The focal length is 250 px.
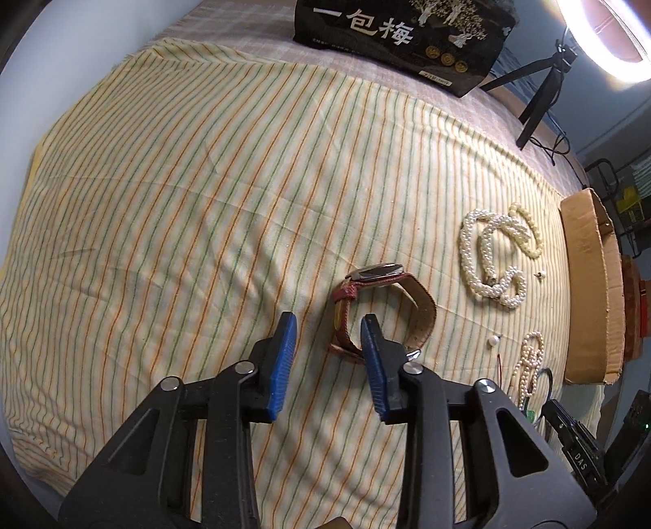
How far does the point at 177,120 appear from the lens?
0.464ft

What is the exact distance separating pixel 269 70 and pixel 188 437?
25.1cm

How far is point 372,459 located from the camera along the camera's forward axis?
0.385 ft

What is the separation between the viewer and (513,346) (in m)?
0.160

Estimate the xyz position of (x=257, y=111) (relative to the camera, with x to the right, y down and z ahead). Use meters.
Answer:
(-0.051, -0.108, 0.159)

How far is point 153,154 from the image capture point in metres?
0.131

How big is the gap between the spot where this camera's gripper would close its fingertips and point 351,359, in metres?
0.027

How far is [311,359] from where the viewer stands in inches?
5.02

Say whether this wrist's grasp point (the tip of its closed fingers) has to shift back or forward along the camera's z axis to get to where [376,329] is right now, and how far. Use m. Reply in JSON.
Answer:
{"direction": "back", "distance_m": 0.031}

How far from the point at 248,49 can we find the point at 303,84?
9.2 cm

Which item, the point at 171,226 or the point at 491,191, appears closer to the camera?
the point at 171,226

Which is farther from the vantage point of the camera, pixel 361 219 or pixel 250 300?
pixel 361 219

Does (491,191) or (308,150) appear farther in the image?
(491,191)

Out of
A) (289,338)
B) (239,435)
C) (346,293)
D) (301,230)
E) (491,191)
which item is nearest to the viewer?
(239,435)

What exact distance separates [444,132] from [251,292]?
0.220 metres

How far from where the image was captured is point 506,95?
323 millimetres

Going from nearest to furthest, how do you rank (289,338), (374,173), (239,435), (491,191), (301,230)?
(239,435) → (289,338) → (301,230) → (374,173) → (491,191)

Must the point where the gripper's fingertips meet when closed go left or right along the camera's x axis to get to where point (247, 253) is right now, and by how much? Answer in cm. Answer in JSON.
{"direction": "left", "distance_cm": 4.3}

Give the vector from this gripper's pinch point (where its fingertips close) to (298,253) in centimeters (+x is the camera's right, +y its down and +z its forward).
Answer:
(-1.5, -3.7, 1.0)

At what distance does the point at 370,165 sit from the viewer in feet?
0.560

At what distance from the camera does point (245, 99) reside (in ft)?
0.524

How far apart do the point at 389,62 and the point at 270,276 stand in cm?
27.2

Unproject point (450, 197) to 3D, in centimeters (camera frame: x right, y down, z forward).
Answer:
(10.1, -4.8, 18.2)

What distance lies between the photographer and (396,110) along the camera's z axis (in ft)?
0.641

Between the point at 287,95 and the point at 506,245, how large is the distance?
0.755 ft

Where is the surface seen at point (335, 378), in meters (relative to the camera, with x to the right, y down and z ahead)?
(0.005, 0.067, 0.127)

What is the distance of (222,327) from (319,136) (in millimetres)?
141
